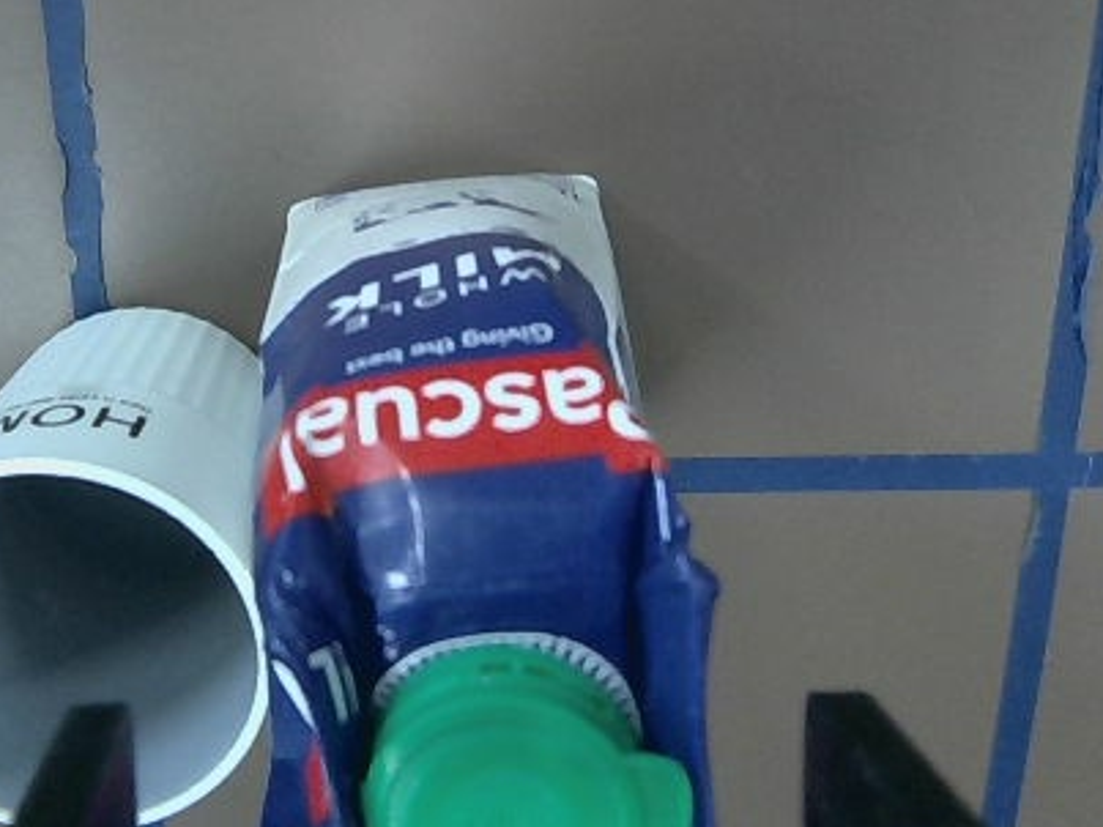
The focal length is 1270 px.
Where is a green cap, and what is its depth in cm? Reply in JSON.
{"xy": [518, 814], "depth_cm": 13.6}
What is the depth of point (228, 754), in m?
0.240
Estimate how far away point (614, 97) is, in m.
0.296
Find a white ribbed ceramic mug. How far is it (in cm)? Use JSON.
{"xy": [56, 568], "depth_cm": 31.2}
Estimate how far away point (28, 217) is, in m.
0.309
